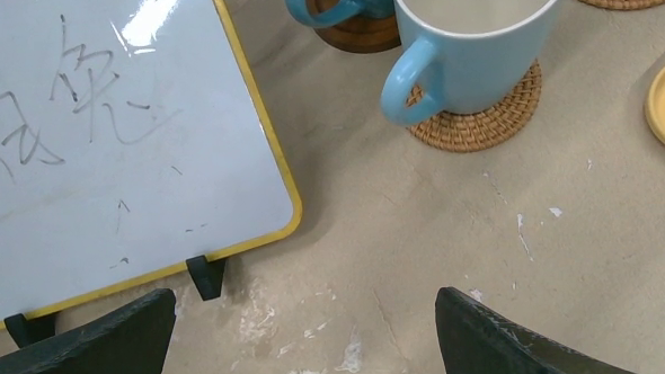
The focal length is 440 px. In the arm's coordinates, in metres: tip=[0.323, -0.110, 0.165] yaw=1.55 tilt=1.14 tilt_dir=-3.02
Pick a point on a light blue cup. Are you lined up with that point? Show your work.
Light blue cup: at (476, 12)
Where the gripper would land if lowered vertically: (378, 325)
Error right in the picture ≈ 0.076 m
Error up in the picture ≈ 0.190 m
Picture right, in the arm's axes = (cos(yaw), sin(yaw)) = (cos(1.55), sin(1.55)) = (0.021, 1.000)
Picture up, in the arm's axes = (-sin(yaw), cos(yaw)) = (-1.000, 0.021)
Move = error right × picture right + error up × picture up = 0.076 × (0.021, 1.000) + 0.190 × (-1.000, 0.021) = (-0.188, 0.080) m
Goal = tip + move = (0.323, -0.110) + (-0.188, 0.080) = (0.135, -0.030) m
Distance to move = √((-0.188)² + 0.080²) = 0.204 m
Lined up (within 0.02 m)? 0.204 ≥ 0.02, so no
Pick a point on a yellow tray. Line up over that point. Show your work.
Yellow tray: at (664, 104)
Where the gripper would land if lowered vertically: (378, 325)
Error right in the picture ≈ 0.183 m
Error up in the picture ≈ 0.130 m
Picture right, in the arm's axes = (cos(yaw), sin(yaw)) = (cos(1.55), sin(1.55)) = (0.021, 1.000)
Picture up, in the arm's axes = (-sin(yaw), cos(yaw)) = (-1.000, 0.021)
Move = error right × picture right + error up × picture up = 0.183 × (0.021, 1.000) + 0.130 × (-1.000, 0.021) = (-0.126, 0.186) m
Goal = tip + move = (0.323, -0.110) + (-0.126, 0.186) = (0.197, 0.076) m
Distance to move = √((-0.126)² + 0.186²) = 0.225 m
Lined up before moving (within 0.02 m)? 0.225 ≥ 0.02, so no
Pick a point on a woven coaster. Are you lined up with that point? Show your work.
Woven coaster: at (473, 132)
Where the gripper would land if lowered vertically: (378, 325)
Error right in the picture ≈ 0.069 m
Error up in the picture ≈ 0.124 m
Picture right, in the arm's axes = (cos(yaw), sin(yaw)) = (cos(1.55), sin(1.55)) = (0.021, 1.000)
Picture up, in the arm's axes = (-sin(yaw), cos(yaw)) = (-1.000, 0.021)
Move = error right × picture right + error up × picture up = 0.069 × (0.021, 1.000) + 0.124 × (-1.000, 0.021) = (-0.123, 0.072) m
Goal = tip + move = (0.323, -0.110) + (-0.123, 0.072) = (0.200, -0.038) m
Distance to move = √((-0.123)² + 0.072²) = 0.143 m
Lined up (within 0.02 m)? 0.143 ≥ 0.02, so no
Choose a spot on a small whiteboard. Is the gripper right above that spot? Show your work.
Small whiteboard: at (123, 159)
Where the gripper would land if lowered vertically: (378, 325)
Error right in the picture ≈ -0.147 m
Error up in the picture ≈ 0.101 m
Picture right, in the arm's axes = (cos(yaw), sin(yaw)) = (cos(1.55), sin(1.55)) = (0.021, 1.000)
Picture up, in the arm's axes = (-sin(yaw), cos(yaw)) = (-1.000, 0.021)
Move = error right × picture right + error up × picture up = -0.147 × (0.021, 1.000) + 0.101 × (-1.000, 0.021) = (-0.104, -0.145) m
Goal = tip + move = (0.323, -0.110) + (-0.104, -0.145) = (0.219, -0.255) m
Distance to move = √((-0.104)² + (-0.145)²) = 0.178 m
Lined up (within 0.02 m)? 0.178 ≥ 0.02, so no
